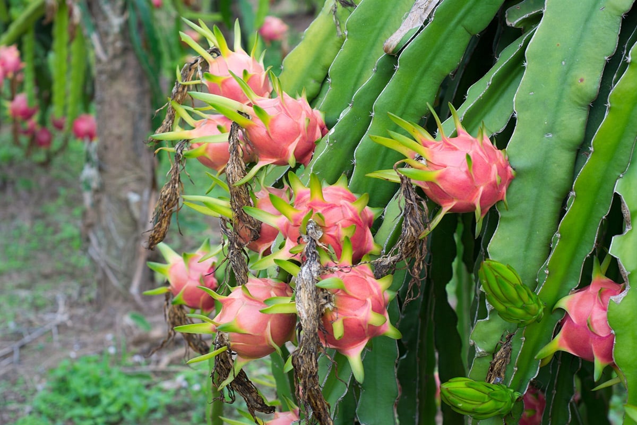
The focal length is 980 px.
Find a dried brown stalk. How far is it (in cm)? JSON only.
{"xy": [408, 239], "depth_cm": 109.3}
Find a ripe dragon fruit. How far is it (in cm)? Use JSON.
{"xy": [451, 168], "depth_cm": 107.4}
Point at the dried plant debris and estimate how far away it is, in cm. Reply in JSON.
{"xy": [238, 203], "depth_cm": 114.6}
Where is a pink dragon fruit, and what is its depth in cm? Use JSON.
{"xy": [354, 309], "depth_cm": 104.1}
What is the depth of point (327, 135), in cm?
122.5
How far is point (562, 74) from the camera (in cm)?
114.0
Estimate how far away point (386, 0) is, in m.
1.321
